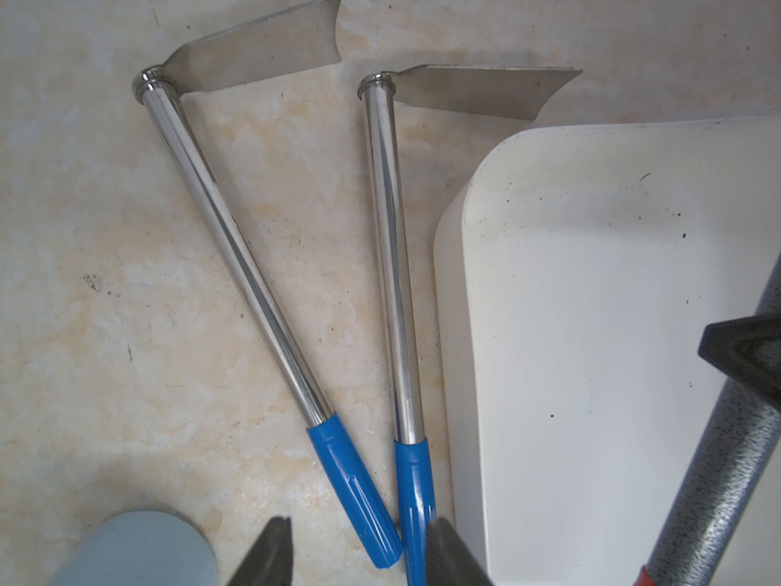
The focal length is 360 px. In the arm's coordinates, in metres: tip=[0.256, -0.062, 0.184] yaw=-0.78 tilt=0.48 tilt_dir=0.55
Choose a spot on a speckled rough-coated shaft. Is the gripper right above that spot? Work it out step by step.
Speckled rough-coated shaft: pixel (742, 432)
Going straight down, the gripper lands at: (316, 395)
Offset right in the picture ≈ 0.172 m
Offset up in the picture ≈ 0.004 m
Picture right, in the arm's axes = (cos(yaw), sin(yaw)) = (cos(-0.78), sin(-0.78)) = (0.711, -0.703)
Picture up, in the arm's axes = (-sin(yaw), cos(yaw)) = (0.703, 0.711)
Move = offset right × picture right + offset up × picture up = 0.172 × (0.711, -0.703) + 0.004 × (0.703, 0.711) = (0.125, -0.118) m
Target = tip + move = (0.256, -0.062) + (0.125, -0.118) = (0.381, -0.180) m
Distance to move = √(0.125² + (-0.118)²) = 0.172 m
Lined up (within 0.02 m)? 0.172 ≥ 0.02, so no
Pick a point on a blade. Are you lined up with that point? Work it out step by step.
Blade: pixel (285, 43)
Going straight down, the gripper lands at: (316, 395)
Offset right in the picture ≈ -0.019 m
Offset up in the picture ≈ 0.216 m
Picture right, in the arm's axes = (cos(yaw), sin(yaw)) = (cos(-0.78), sin(-0.78)) = (0.711, -0.703)
Picture up, in the arm's axes = (-sin(yaw), cos(yaw)) = (0.703, 0.711)
Move = offset right × picture right + offset up × picture up = -0.019 × (0.711, -0.703) + 0.216 × (0.703, 0.711) = (0.138, 0.167) m
Target = tip + move = (0.256, -0.062) + (0.138, 0.167) = (0.394, 0.105) m
Distance to move = √(0.138² + 0.167²) = 0.217 m
Lined up (within 0.02 m)? 0.217 ≥ 0.02, so no
